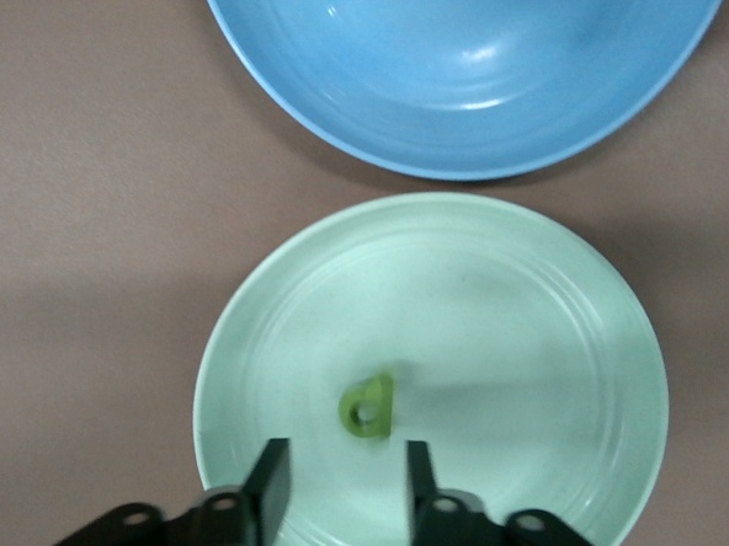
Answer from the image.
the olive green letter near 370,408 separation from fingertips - 5 cm
